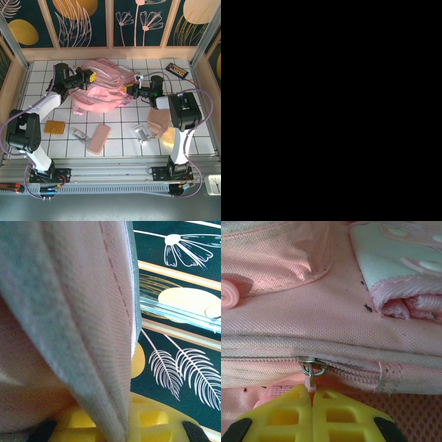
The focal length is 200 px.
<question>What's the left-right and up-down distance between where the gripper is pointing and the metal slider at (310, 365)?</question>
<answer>left: 0.1 centimetres, then up: 1.8 centimetres</answer>
